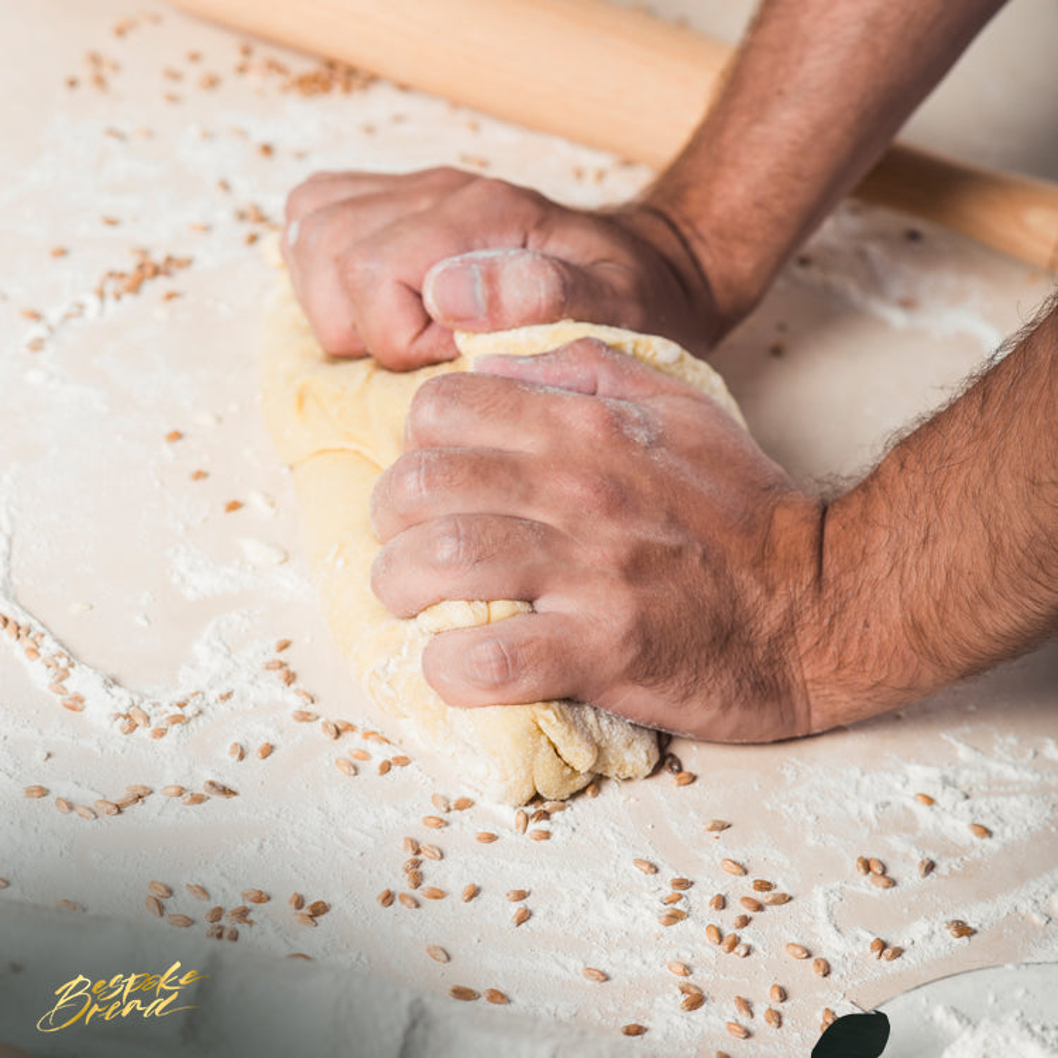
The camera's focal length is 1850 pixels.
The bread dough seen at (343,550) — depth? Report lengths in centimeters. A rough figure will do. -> Depth: 54 cm.
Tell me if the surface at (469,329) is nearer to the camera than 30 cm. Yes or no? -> No
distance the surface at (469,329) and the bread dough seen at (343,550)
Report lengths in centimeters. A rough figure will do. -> They're about 8 cm apart.
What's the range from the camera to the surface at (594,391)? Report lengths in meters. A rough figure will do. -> Its depth is about 0.54 m.
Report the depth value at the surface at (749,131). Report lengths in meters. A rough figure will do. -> It's about 0.65 m away.
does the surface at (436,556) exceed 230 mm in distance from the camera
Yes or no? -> Yes
